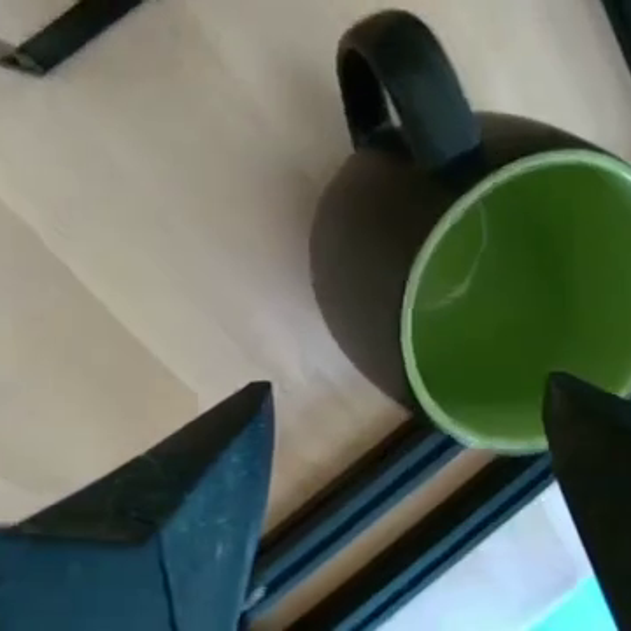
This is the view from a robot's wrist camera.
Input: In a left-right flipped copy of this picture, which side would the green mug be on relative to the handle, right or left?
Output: Left.
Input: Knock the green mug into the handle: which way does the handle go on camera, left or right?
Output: Left.
